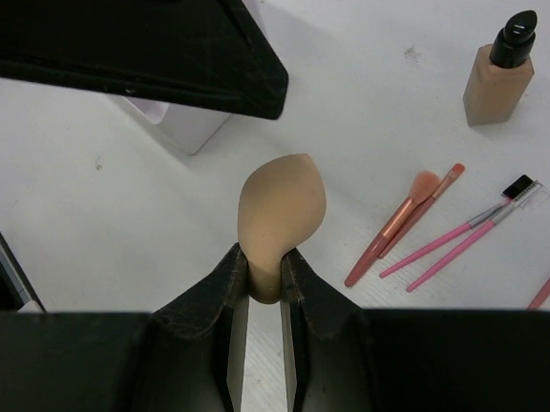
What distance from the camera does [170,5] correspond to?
8.0cm

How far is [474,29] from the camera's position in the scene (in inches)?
14.01

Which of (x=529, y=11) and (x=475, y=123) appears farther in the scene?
(x=475, y=123)

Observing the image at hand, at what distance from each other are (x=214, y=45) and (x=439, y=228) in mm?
270

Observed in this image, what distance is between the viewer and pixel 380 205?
32.4 centimetres

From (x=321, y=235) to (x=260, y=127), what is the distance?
0.131 meters

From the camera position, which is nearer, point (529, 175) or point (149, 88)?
point (149, 88)

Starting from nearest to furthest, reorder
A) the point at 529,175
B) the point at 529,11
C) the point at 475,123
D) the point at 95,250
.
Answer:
the point at 529,11
the point at 529,175
the point at 475,123
the point at 95,250

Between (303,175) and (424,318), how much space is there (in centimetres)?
9.7

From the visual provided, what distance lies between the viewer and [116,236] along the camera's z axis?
385mm

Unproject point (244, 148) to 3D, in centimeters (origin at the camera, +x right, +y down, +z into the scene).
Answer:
(-3.0, -5.8, 37.9)

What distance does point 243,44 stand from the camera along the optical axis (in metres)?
0.088

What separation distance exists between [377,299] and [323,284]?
220 mm

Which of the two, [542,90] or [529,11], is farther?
[542,90]

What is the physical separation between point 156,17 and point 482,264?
11.45 inches

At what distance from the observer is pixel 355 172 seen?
13.37 inches

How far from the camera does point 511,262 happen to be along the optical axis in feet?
0.932

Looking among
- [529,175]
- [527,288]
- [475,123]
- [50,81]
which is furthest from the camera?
[475,123]

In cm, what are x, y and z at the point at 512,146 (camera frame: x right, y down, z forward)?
(19.5, -4.9, 31.1)

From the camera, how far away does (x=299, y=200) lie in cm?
12.5

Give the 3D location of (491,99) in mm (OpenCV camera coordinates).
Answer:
(167, -82, 290)

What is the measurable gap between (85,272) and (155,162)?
0.135 meters

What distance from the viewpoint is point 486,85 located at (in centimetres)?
27.7
